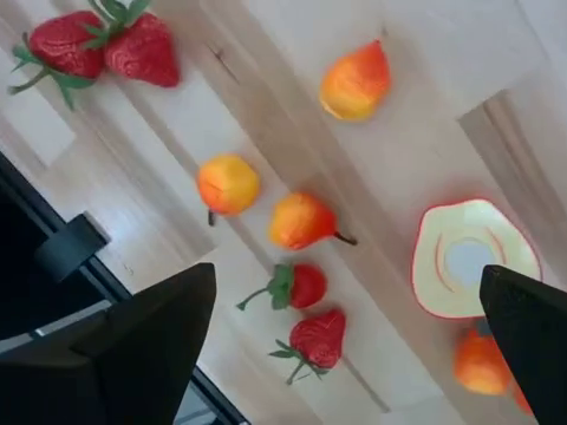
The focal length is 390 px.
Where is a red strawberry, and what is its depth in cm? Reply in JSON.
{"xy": [295, 288], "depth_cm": 21.3}
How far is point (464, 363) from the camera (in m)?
0.203
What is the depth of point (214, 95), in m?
0.198
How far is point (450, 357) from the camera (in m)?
0.230
